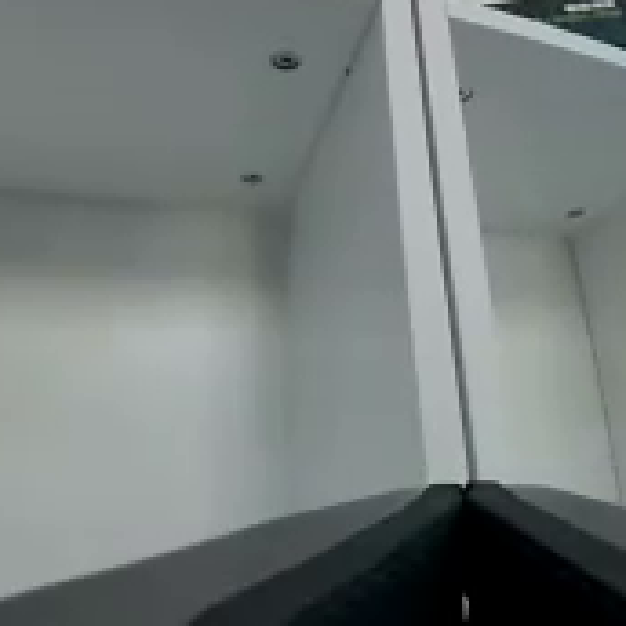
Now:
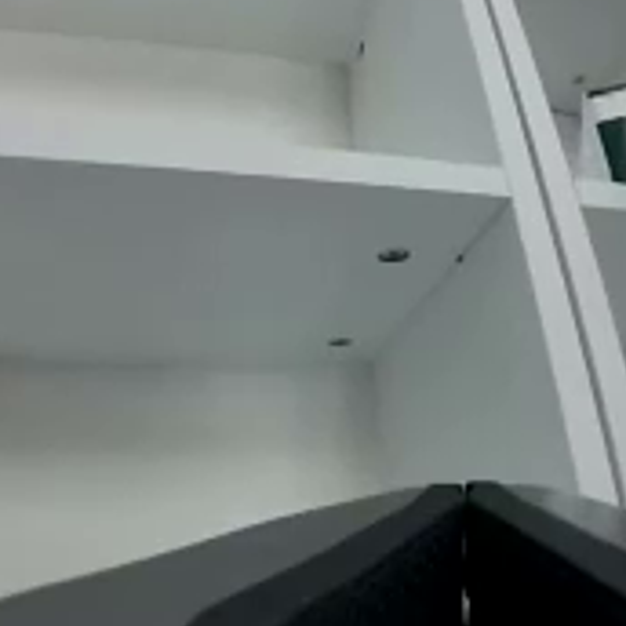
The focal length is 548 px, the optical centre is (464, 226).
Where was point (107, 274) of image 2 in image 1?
[40, 71]
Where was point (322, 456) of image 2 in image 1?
[232, 294]
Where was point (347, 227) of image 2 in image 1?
[243, 25]
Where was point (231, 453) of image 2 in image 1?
[147, 282]
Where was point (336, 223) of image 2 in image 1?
[233, 19]
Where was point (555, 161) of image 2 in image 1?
out of view
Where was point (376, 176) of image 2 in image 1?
out of view
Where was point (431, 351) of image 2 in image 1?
[325, 171]
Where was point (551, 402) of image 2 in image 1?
[394, 159]
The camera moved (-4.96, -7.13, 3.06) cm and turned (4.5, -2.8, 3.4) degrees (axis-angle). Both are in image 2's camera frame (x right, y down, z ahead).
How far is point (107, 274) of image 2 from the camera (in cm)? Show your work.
In image 1: (40, 71)
Lens distortion: too large to triangulate
Depth by eye ≈ 22.7 cm
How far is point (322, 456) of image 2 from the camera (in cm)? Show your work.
In image 1: (232, 294)
Lens distortion: too large to triangulate
Depth by eye ≈ 36.5 cm
